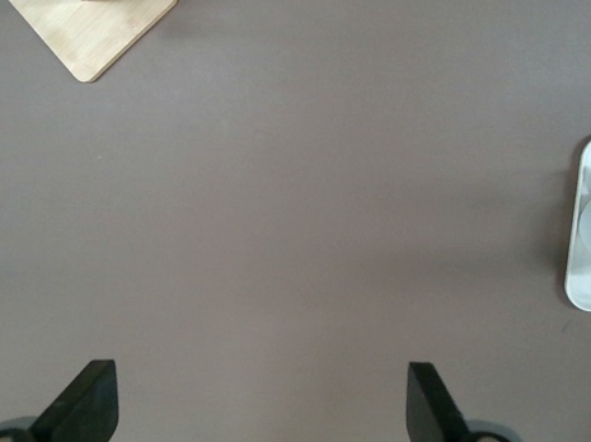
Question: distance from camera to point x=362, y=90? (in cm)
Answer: around 58.7 centimetres

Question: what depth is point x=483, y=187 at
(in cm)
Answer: around 60.0 centimetres

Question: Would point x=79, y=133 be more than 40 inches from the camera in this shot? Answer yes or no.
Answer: no

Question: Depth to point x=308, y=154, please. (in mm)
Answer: around 604 millimetres

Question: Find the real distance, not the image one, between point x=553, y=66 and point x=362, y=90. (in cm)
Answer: around 22.4 centimetres

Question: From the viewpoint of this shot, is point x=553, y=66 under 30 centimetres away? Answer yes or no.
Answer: no

